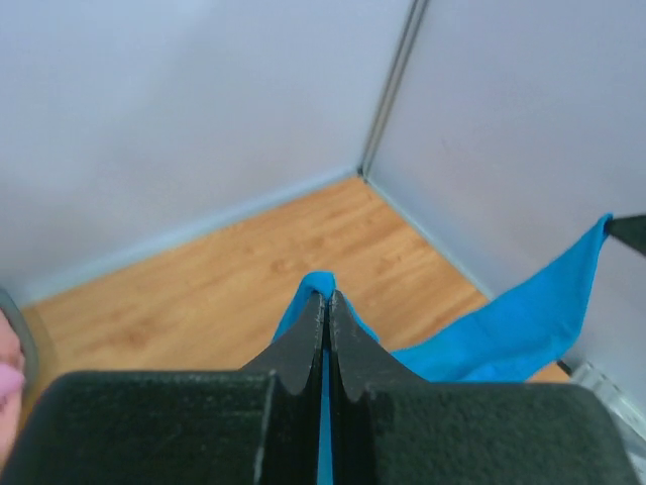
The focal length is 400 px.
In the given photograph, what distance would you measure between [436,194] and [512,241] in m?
0.216

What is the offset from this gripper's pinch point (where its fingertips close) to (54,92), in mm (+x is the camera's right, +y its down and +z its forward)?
(-366, -224, 368)

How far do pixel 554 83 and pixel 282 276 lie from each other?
0.628m

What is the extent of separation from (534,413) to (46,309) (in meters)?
0.841

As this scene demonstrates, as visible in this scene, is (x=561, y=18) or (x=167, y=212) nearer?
(x=561, y=18)

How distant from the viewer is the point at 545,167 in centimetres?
75.9

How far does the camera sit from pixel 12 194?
1.880ft

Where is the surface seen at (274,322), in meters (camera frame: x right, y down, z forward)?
(-0.108, 0.150, 0.762)

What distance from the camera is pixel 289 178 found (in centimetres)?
96.3

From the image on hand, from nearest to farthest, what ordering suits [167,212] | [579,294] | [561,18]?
[579,294] → [561,18] → [167,212]

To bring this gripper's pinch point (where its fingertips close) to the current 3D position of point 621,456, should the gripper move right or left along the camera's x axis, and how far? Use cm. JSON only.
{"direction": "right", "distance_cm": 2.3}

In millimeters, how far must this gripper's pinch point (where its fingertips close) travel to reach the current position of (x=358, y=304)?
689

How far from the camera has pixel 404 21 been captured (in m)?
0.838

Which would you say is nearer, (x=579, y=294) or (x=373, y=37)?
(x=579, y=294)

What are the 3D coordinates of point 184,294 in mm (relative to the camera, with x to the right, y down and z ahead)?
(-282, 95, 760)

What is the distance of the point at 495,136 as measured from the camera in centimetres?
81.3

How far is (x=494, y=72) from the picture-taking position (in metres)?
0.761

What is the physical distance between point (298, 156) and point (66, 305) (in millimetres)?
560

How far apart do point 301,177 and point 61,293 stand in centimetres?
57.0

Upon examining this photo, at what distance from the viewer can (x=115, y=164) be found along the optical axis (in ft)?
2.115

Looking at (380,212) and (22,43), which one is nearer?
(22,43)

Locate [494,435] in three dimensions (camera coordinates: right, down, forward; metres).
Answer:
(0.013, 0.015, 0.030)

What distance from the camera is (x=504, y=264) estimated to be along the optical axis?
0.917 m

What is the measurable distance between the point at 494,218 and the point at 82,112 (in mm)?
810

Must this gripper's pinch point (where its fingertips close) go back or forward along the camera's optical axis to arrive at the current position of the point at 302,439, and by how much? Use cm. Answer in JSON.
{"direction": "back", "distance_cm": 9.5}

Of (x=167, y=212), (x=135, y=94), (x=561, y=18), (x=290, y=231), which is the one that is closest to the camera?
(x=135, y=94)

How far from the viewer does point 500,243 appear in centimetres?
90.2
